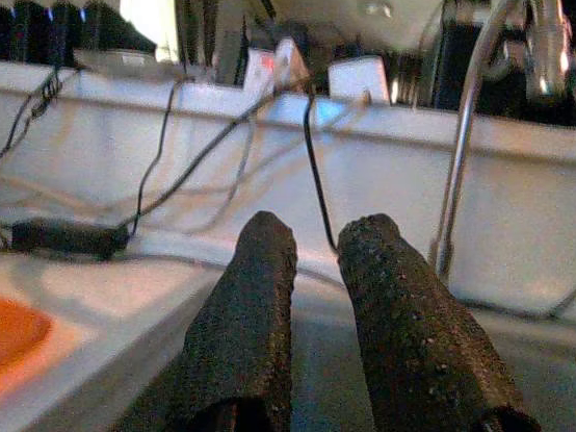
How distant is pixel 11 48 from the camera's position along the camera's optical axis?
63.6cm

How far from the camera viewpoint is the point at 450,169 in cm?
46.5

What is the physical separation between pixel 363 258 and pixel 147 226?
1.753 ft

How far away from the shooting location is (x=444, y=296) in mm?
71

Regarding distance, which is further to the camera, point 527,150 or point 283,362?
point 527,150

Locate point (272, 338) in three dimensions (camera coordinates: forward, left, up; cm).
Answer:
(6.3, 0.2, -1.8)

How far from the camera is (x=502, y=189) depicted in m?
0.513

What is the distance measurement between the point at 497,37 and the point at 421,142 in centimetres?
13.3

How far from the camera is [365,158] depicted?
52.6cm

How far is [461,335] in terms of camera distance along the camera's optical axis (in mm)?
63

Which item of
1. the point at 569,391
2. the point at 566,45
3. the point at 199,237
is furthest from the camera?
the point at 199,237

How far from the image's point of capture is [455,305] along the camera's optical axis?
7.0cm

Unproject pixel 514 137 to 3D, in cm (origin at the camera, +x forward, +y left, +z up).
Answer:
(46.1, -25.5, 8.8)

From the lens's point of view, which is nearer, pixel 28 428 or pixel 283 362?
pixel 283 362

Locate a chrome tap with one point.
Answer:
[548,46]

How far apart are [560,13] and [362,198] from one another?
29.5 centimetres

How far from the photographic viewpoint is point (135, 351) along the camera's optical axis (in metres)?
0.328

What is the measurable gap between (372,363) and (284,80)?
1.598 ft
